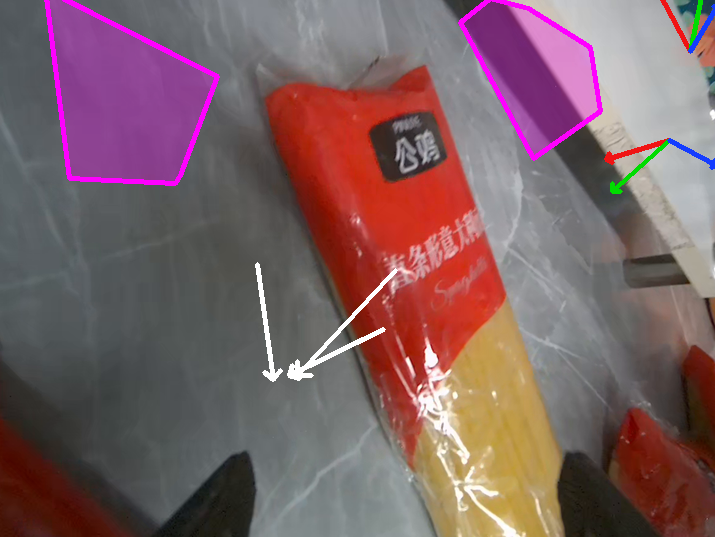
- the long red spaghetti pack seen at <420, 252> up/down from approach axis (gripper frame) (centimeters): up: 1.6
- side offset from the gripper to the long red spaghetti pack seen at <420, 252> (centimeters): right: 0.5
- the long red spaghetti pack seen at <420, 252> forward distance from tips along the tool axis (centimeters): 7.4
